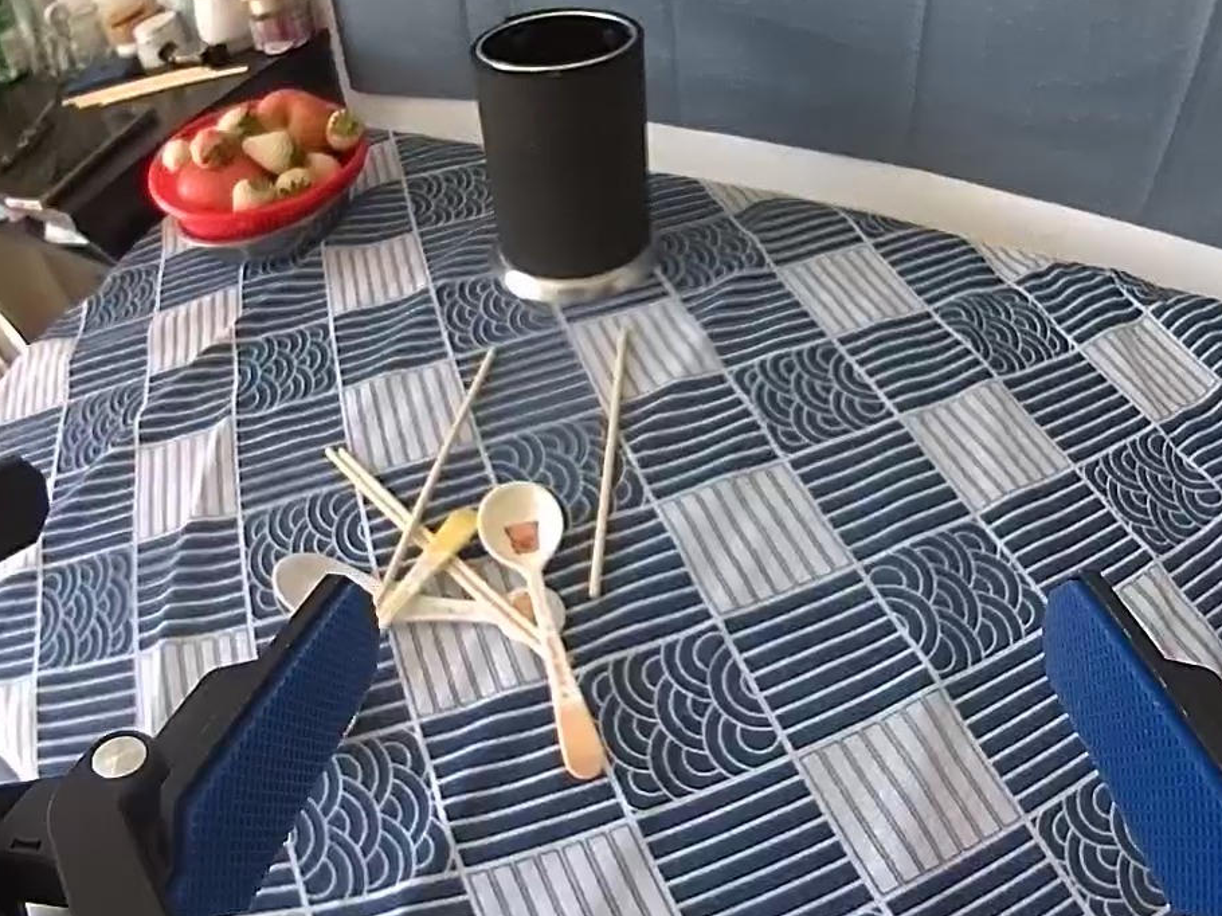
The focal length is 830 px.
End to end, the tall black holder at 564,114 spans about 194 millimeters.
For the tall black holder at 564,114, the width is 98 millimeters.
From the white spoon at 519,521 to the tall black holder at 564,114 it is 225 millimeters.
The picture puts the white spoon at 519,521 at a depth of 399 millimeters.
